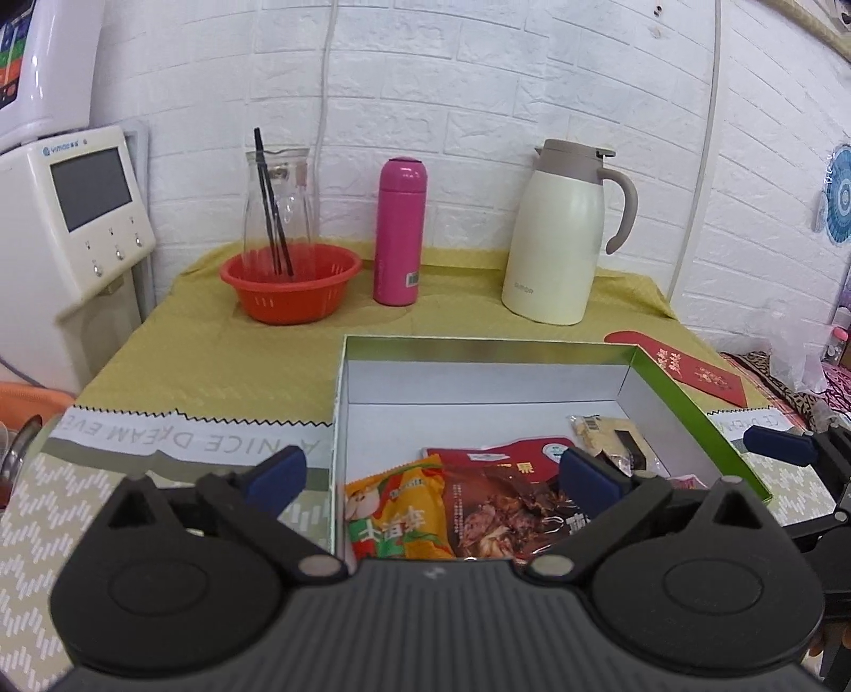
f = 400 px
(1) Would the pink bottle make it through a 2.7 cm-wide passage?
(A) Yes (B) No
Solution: B
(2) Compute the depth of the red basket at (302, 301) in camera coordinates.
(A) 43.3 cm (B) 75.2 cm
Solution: A
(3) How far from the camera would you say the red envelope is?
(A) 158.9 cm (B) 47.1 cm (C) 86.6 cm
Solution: B
